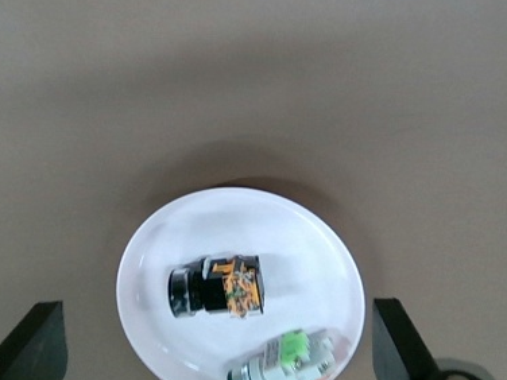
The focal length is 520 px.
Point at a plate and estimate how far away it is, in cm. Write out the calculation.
Position in the image: (313, 289)
Endpoints: (117, 299), (363, 299)
Span in pixels = 363 - 117 = 246 px
True span: about 18.4 cm
Depth = focal length * true span / span in pixels = 520 * 18.4 / 246 = 38.9 cm
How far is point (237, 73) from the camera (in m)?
0.365
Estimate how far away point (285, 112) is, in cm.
36.7
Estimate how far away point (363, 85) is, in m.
0.357
